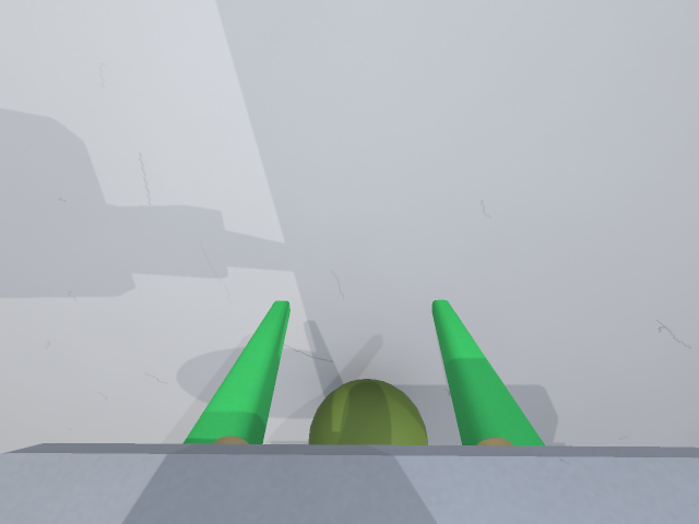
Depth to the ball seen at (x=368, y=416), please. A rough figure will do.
The ball seen at (x=368, y=416) sits 4 inches from the camera.

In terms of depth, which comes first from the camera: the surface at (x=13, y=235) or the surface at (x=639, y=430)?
Between the surface at (x=13, y=235) and the surface at (x=639, y=430), the lens is nearest to the surface at (x=13, y=235).

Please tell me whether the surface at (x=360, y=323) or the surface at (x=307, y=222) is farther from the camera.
In terms of distance to the camera, between the surface at (x=360, y=323) and the surface at (x=307, y=222) the larger belongs to the surface at (x=360, y=323).

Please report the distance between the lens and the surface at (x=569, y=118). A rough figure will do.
The surface at (x=569, y=118) lies at roughly 3 inches from the camera.

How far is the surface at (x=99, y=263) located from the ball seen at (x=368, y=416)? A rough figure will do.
The segment joining the surface at (x=99, y=263) and the ball seen at (x=368, y=416) has a length of 4 inches.

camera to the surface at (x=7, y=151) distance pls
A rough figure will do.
The distance from the camera to the surface at (x=7, y=151) comes out to 4 inches.

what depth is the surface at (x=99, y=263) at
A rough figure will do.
The depth of the surface at (x=99, y=263) is 4 inches.

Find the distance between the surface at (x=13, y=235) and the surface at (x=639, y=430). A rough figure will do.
A string stretched from the surface at (x=13, y=235) to the surface at (x=639, y=430) would measure 9 inches.

